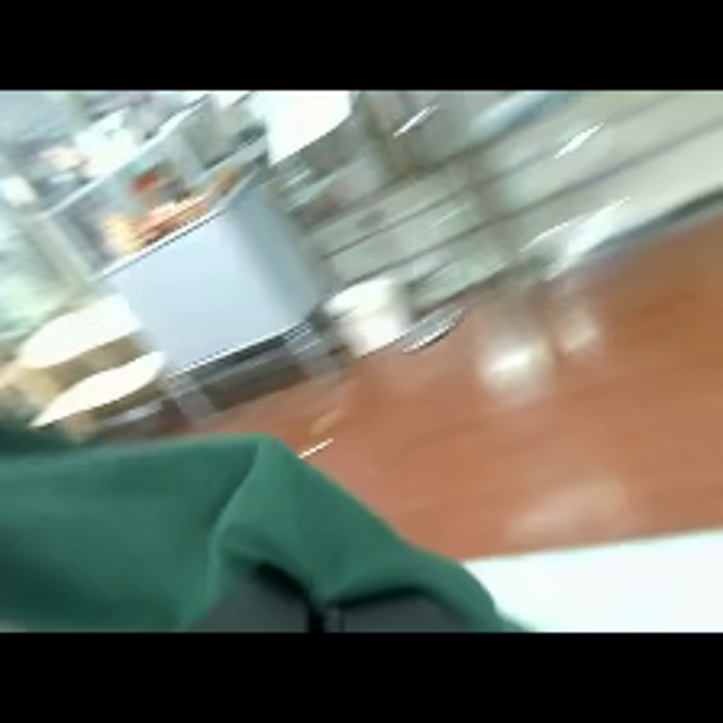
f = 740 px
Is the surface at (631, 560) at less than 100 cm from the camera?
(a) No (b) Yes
(b)

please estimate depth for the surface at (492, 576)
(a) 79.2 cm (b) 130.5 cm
(a)

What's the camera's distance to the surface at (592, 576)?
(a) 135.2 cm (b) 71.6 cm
(b)

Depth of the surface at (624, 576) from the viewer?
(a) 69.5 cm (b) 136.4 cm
(a)

